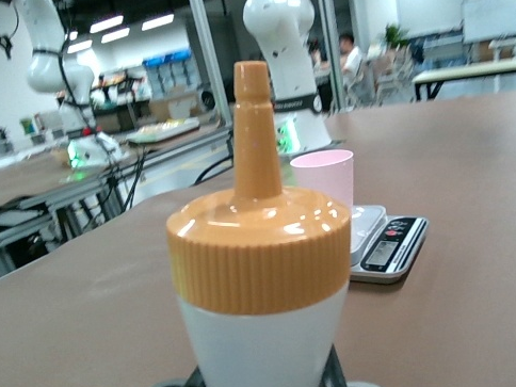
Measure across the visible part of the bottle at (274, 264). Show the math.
Real size ≈ 4.4 cm
Opposite edges: (171, 264), (349, 264)
Size in pixels = 349 − 171 = 178 px
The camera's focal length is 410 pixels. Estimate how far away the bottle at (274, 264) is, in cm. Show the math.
Depth = focal length × real size ÷ size in pixels = 410 × 4.4 ÷ 178 = 10.1 cm
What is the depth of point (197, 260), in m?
0.093
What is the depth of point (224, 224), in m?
0.094
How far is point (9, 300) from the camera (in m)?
0.575
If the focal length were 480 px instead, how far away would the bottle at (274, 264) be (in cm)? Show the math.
Depth = focal length × real size ÷ size in pixels = 480 × 4.4 ÷ 178 = 11.9 cm
